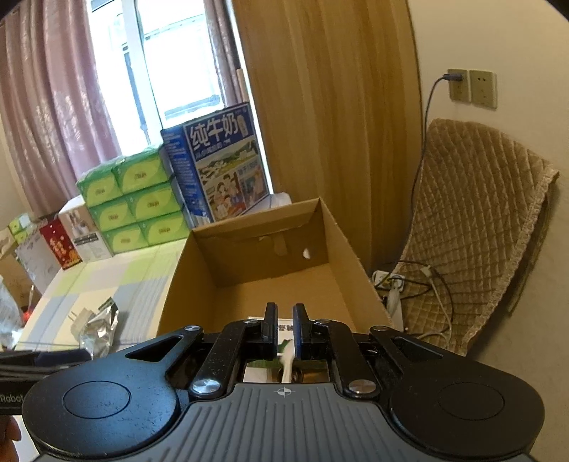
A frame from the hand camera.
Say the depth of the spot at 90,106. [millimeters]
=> Looks like 1131 mm.
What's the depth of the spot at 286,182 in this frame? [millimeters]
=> Roughly 751 mm from the viewpoint.
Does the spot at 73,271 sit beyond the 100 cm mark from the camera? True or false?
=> false
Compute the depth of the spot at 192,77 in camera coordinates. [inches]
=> Close to 65.3 in.
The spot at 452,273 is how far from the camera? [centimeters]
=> Close to 60.6 cm.
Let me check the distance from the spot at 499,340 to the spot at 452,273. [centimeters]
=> About 25.2 cm.
